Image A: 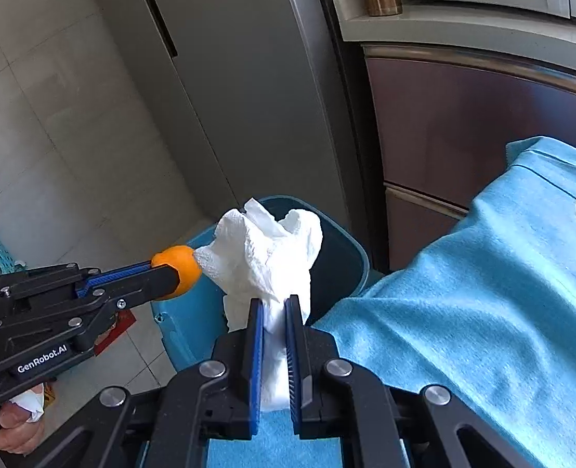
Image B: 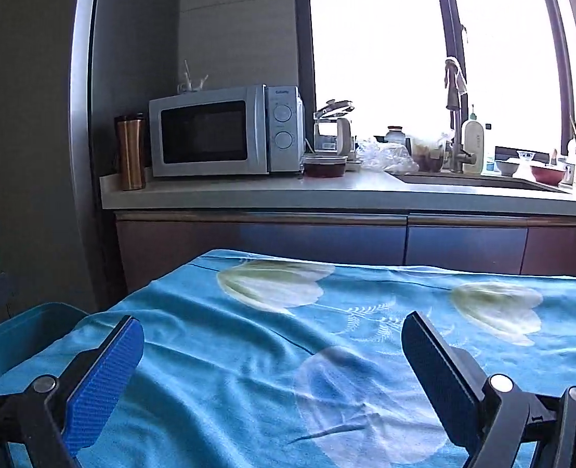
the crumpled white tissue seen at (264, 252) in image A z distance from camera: 13.3cm.
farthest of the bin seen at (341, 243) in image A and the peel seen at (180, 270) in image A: The bin.
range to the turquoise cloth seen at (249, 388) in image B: 24.0cm.
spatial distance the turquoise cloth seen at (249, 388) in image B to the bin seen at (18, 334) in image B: 44.8cm.
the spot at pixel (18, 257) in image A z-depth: 99.7cm.
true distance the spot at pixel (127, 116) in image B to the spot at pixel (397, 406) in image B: 84.4cm.
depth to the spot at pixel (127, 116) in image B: 72.1cm.
